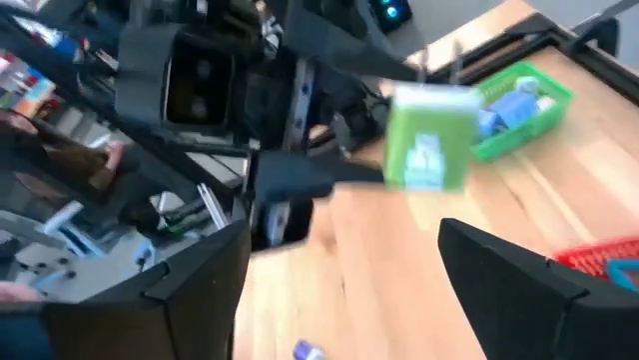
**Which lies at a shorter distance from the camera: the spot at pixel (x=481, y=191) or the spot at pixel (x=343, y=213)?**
the spot at pixel (x=481, y=191)

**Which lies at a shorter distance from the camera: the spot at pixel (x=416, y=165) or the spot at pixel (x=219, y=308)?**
the spot at pixel (x=219, y=308)

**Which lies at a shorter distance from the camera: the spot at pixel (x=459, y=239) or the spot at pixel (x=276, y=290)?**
the spot at pixel (x=459, y=239)

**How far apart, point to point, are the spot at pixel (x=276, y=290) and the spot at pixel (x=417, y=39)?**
about 213.1 cm

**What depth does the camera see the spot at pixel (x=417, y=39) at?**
about 220.9 cm

